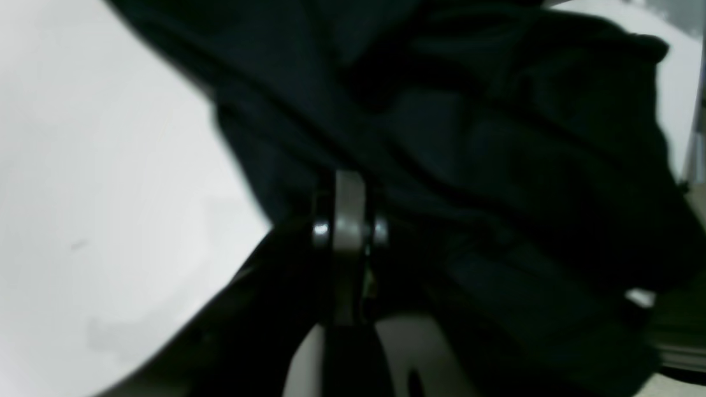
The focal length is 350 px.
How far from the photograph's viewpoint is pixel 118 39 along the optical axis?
0.644 ft

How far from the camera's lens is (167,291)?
0.175 meters

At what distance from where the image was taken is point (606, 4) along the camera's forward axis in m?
0.252

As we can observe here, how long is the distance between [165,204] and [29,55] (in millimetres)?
116

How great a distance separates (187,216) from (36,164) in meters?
0.085

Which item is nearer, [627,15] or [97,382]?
[97,382]

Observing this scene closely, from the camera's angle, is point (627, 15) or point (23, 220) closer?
point (23, 220)

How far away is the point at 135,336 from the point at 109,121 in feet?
0.382

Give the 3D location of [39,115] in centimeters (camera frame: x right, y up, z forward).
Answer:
(-17.1, 4.6, 18.3)

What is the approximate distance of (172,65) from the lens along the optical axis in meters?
0.198

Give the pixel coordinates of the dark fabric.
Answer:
(502,170)

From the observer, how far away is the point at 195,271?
0.585ft

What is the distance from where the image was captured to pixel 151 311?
173 millimetres

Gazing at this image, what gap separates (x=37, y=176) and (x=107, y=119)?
1.82 inches

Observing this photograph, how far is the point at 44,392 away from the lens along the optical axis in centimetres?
16.1

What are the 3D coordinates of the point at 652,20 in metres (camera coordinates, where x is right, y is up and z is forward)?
(0.212, 0.126, 0.253)

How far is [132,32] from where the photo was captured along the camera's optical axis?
199 millimetres
